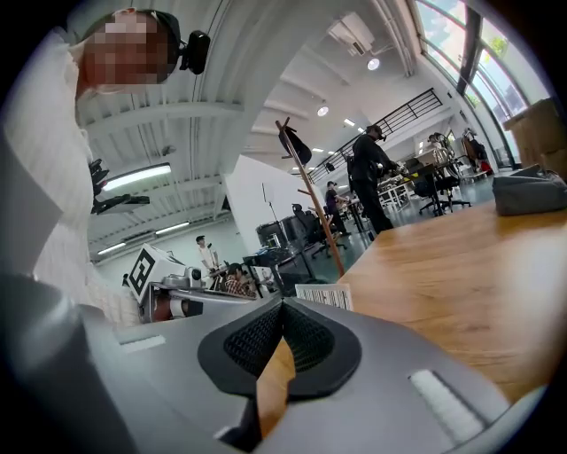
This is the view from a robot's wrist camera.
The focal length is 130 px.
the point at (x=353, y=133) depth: 4804 millimeters
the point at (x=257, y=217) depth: 3141 millimeters
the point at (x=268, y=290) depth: 2460 millimeters
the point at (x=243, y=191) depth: 3035 millimeters
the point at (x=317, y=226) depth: 2699 millimeters
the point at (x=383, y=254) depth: 462 millimeters
